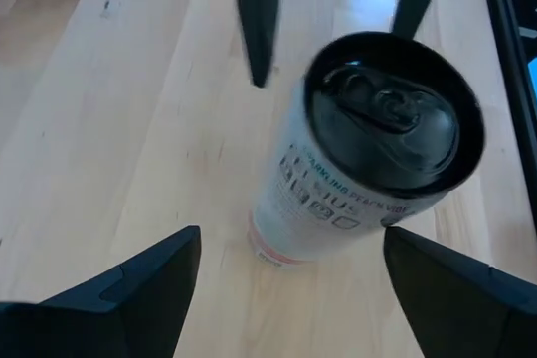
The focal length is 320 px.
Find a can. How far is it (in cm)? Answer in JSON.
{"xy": [380, 147], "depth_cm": 9.2}
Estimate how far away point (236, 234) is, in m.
0.229
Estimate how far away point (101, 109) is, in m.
0.249
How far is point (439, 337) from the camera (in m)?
0.077
